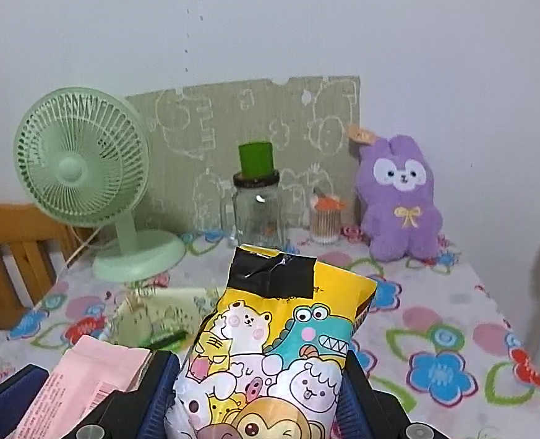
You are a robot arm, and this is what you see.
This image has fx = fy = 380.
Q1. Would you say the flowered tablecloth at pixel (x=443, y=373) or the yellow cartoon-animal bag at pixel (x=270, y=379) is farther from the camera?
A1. The flowered tablecloth

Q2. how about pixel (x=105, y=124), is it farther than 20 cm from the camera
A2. Yes

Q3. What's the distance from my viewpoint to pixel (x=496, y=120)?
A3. 63.3 cm

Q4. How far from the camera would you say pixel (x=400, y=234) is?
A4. 57.0 cm

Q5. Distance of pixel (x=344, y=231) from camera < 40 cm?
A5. No

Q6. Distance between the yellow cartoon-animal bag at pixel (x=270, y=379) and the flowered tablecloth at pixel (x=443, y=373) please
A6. 33.9 cm

